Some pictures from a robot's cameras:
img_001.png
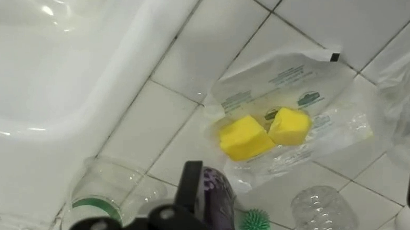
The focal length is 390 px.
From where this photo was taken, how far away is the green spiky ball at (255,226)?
approx. 45.4 cm
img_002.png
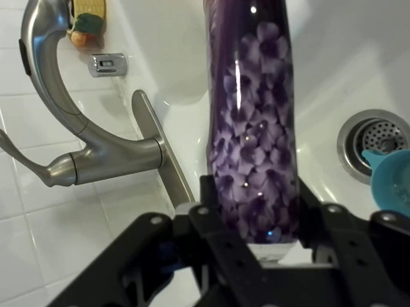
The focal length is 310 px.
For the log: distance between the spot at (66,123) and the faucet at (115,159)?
approx. 9.4 cm
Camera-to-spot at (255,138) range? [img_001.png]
approx. 35.9 cm
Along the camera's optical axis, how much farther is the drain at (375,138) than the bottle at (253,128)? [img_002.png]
approx. 30.1 cm
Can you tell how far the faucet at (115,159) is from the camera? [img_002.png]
approx. 47.4 cm
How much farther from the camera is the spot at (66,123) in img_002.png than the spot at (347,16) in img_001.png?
8.5 cm
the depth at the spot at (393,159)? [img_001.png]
approx. 43.0 cm
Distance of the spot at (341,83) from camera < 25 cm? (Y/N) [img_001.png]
N
